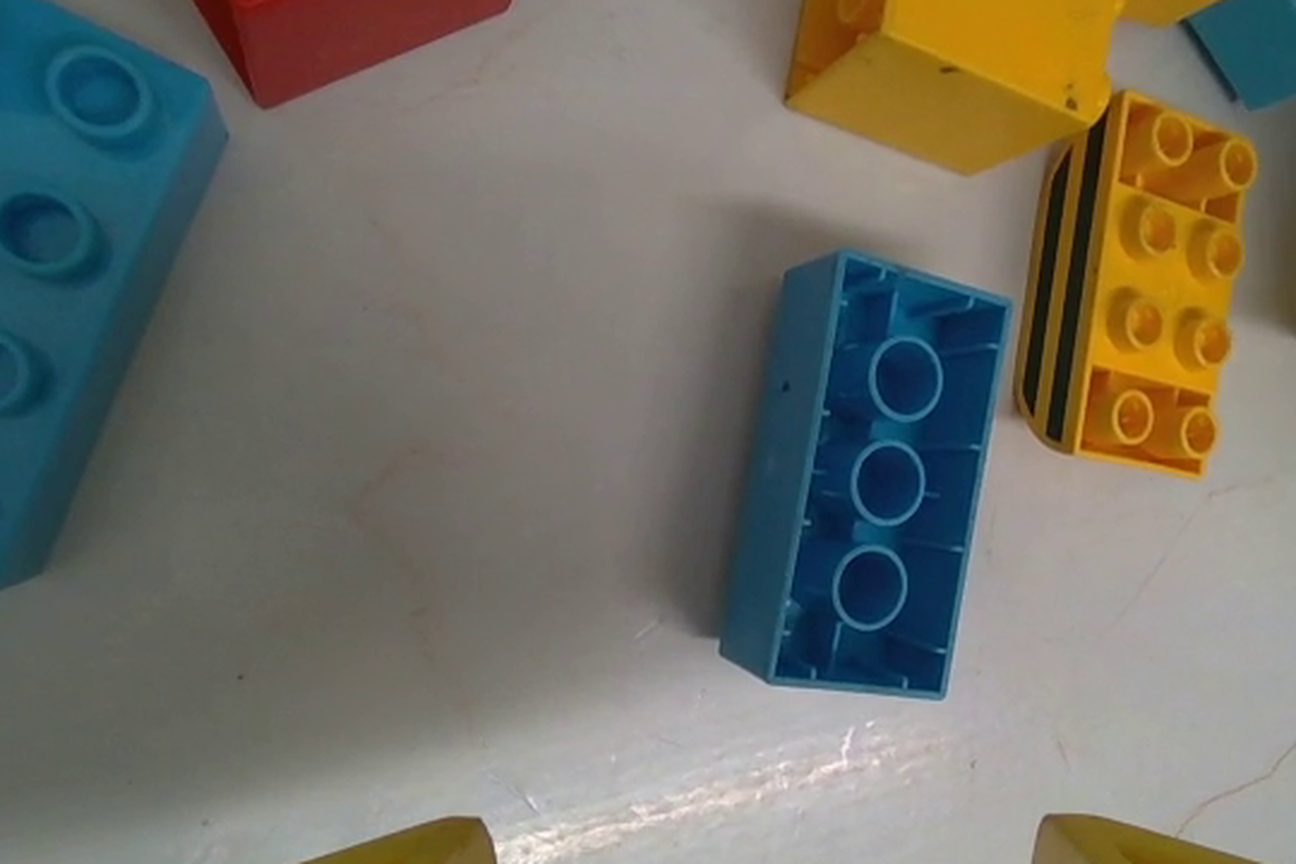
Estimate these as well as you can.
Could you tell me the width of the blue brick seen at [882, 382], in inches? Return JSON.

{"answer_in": 1.4}

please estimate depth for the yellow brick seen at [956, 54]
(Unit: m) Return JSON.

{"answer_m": 0.132}

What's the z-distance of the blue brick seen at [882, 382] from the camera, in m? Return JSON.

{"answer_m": 0.150}

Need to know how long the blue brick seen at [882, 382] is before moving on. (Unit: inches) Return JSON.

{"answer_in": 2.5}

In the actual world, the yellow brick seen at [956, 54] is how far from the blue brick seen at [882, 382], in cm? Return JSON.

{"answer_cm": 4.8}

